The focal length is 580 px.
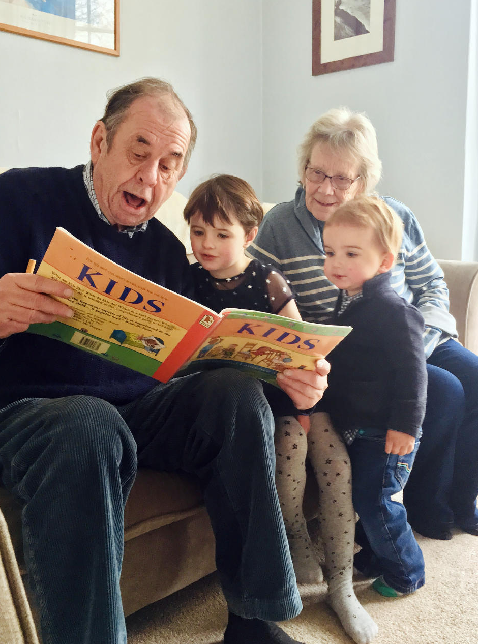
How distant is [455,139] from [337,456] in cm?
157

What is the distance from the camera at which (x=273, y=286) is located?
1285mm

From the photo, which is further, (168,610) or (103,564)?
(168,610)

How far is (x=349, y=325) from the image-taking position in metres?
1.32

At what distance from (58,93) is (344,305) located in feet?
4.43

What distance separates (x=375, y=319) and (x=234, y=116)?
5.87 ft

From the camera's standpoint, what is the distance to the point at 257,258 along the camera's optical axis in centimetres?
150

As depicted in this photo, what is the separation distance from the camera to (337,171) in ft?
4.91

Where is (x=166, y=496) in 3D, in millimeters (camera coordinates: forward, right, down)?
(1078, -136, 327)

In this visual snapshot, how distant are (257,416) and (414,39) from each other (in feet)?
6.50

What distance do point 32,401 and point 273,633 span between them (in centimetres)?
59

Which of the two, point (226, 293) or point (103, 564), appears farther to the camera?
point (226, 293)

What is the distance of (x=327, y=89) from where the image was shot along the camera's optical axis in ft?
8.63

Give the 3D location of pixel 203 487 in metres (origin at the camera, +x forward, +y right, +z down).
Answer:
(1.12, -0.07, 0.32)

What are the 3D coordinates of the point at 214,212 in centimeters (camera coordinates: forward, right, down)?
(124, -5, -24)

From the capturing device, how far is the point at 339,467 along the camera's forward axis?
127cm

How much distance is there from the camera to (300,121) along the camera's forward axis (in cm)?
275

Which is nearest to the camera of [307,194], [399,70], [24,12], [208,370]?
[208,370]

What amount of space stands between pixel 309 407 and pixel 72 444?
1.73 ft

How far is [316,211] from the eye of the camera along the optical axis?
1518 millimetres

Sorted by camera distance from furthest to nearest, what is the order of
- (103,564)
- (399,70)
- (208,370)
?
(399,70) → (208,370) → (103,564)

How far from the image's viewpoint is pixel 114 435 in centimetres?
87
